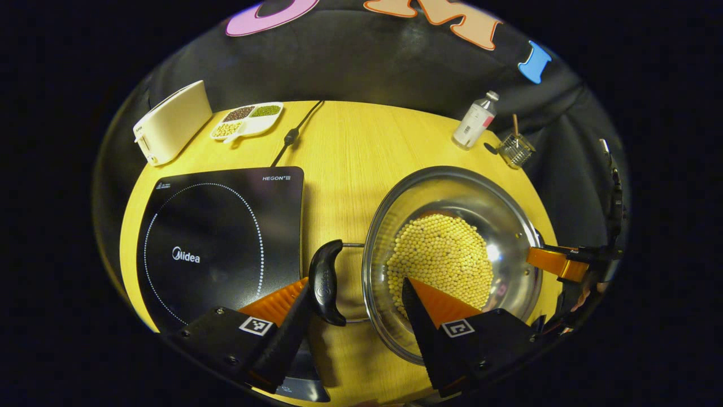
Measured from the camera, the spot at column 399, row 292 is 6.7 inches away.
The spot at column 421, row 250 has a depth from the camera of 7.8 inches.
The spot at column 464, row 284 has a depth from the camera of 7.2 inches.
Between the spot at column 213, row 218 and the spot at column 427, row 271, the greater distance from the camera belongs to the spot at column 427, row 271.
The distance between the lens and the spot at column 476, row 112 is 10.7 inches.
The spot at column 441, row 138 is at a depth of 14.4 inches.
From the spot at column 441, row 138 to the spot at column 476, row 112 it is 4.6 inches.
